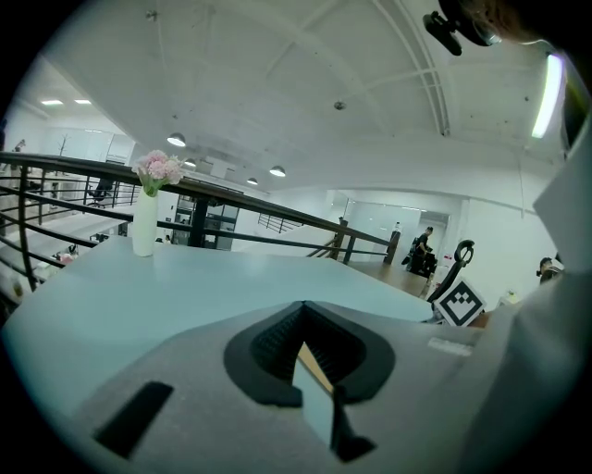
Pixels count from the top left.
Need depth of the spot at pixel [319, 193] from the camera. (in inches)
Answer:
183.1
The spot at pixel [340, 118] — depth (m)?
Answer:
2.680
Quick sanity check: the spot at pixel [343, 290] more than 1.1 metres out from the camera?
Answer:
no
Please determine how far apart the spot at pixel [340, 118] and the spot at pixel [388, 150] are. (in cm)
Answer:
141.2
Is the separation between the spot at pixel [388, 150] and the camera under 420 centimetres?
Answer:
yes
